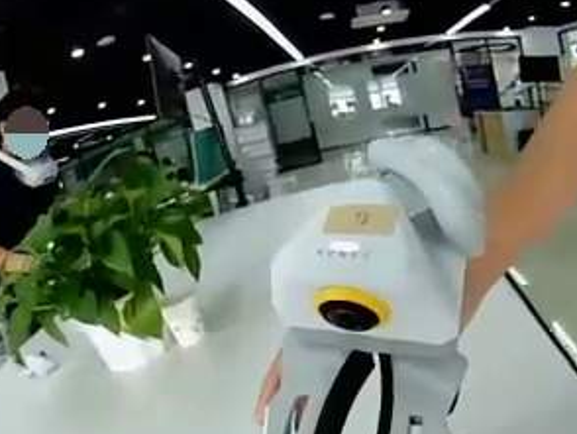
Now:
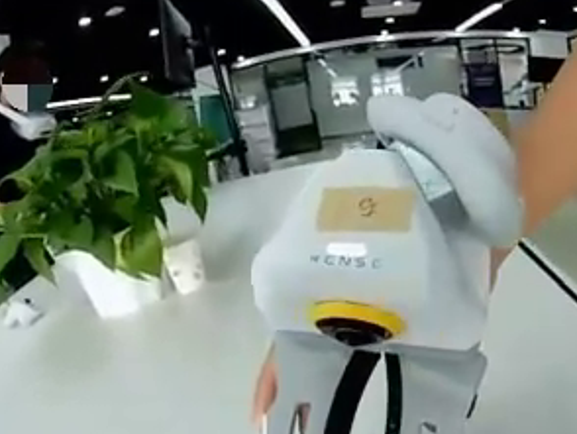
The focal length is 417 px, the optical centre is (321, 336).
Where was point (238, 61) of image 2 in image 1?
[233, 79]
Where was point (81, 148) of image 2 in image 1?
[80, 222]
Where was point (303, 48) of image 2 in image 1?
[297, 61]
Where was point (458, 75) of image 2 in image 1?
[452, 77]
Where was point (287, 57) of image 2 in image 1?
[282, 72]
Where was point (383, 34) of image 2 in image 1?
[375, 42]
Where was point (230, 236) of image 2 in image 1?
[225, 286]
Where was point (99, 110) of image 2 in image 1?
[92, 183]
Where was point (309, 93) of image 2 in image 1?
[306, 106]
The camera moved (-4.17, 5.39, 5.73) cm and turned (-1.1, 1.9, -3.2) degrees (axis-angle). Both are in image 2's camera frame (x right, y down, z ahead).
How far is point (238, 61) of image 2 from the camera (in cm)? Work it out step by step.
In image 1: (233, 79)
Lens distortion: too large to triangulate
Depth by eye ≈ 468.5 cm
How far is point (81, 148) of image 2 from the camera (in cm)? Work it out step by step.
In image 1: (80, 222)
Lens distortion: too large to triangulate
Depth by eye ≈ 45.0 cm
